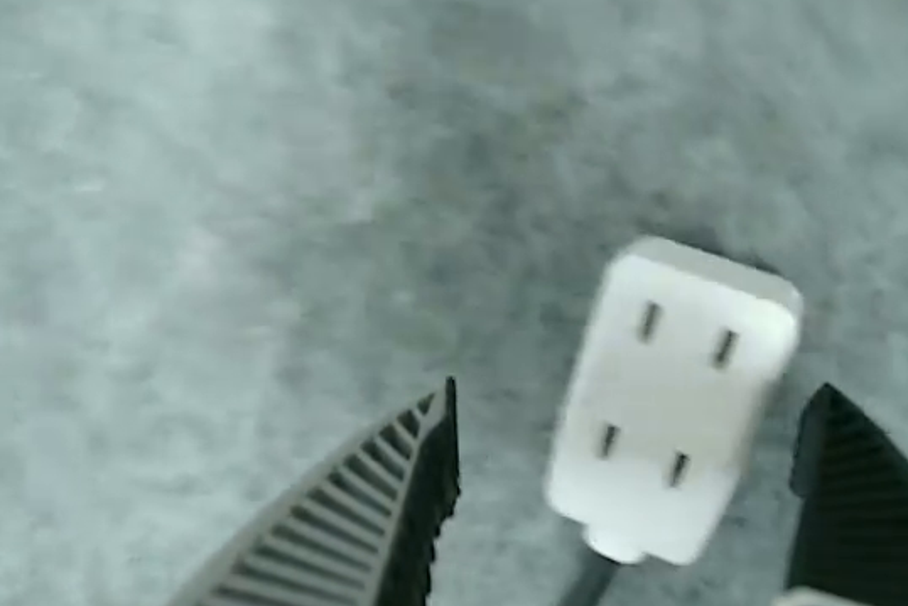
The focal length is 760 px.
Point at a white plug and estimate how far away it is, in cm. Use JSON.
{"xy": [692, 335], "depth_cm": 12.1}
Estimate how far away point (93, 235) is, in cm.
14.7
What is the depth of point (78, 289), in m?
0.151
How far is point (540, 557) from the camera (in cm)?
14.4
